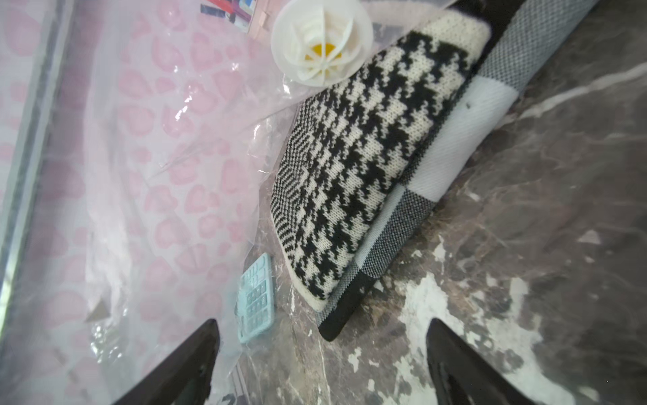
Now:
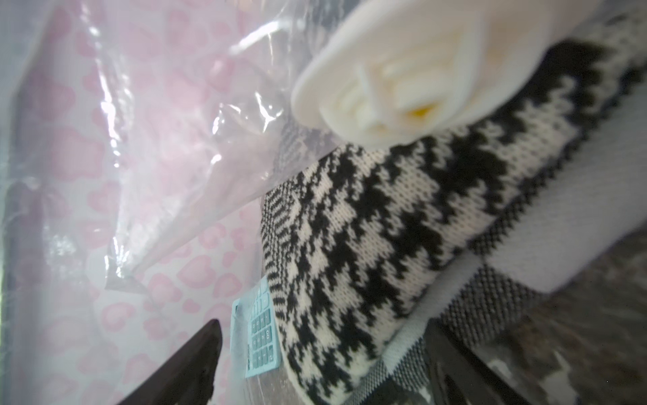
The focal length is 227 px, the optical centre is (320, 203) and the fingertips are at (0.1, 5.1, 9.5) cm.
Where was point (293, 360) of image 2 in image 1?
[300, 269]
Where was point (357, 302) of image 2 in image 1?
[343, 216]
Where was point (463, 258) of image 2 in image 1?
[397, 188]
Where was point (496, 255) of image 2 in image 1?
[411, 183]
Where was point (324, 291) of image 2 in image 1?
[324, 215]
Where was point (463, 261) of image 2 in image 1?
[397, 190]
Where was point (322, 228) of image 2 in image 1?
[324, 179]
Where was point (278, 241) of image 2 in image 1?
[289, 201]
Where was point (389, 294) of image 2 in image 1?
[360, 208]
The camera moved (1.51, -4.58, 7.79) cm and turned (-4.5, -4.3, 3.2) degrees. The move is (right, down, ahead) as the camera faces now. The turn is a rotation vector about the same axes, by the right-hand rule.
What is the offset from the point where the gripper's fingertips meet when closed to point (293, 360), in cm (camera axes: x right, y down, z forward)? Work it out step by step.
Match in image 1: (300, 269)
Lens distortion: small
Without the rotation = (300, 269) rotated by (4.5, 4.3, -3.2) degrees = (320, 250)
Parallax in y = 250 - 360 = -110 px
Pixels from centre = 250 - 203 = 47 px
Depth = (focal length * move down - pixels from centre * move ahead) / parallax = (227 * (-4.58) - 47 * 7.79) / (-110) = (-1039.66 - 366.13) / (-110) = -1405.79 / (-110) = 12.8 cm
Right of the camera ~ -1.5 cm
Down from the camera ~ 8.3 cm
From the fingertips = (right, down, depth) - fingertips = (-1.5, 8.3, 12.8) - (0.1, 5.1, 9.5) = (-1.6, 3.2, 3.3) cm
Would the fingertips close on that exact spot? no
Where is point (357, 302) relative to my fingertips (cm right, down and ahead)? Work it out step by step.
Match in image 1: (343, 216)
Lens distortion: small
Without the rotation = (343, 216) rotated by (4.5, 4.3, -3.2) degrees = (361, 196)
Parallax in y = 196 - 302 = -106 px
Pixels from centre = 196 - 203 = -7 px
Depth = (focal length * move down - pixels from centre * move ahead) / parallax = (227 * (-4.58) - (-7) * 7.79) / (-106) = (-1039.66 - (-54.53)) / (-106) = -985.13 / (-106) = 9.3 cm
Right of the camera ~ 1.5 cm
Down from the camera ~ 3.8 cm
From the fingertips = (right, down, depth) - fingertips = (1.5, 3.8, 9.3) - (0.1, 5.1, 9.5) = (1.4, -1.3, -0.2) cm
Would the fingertips close on that exact spot? maybe
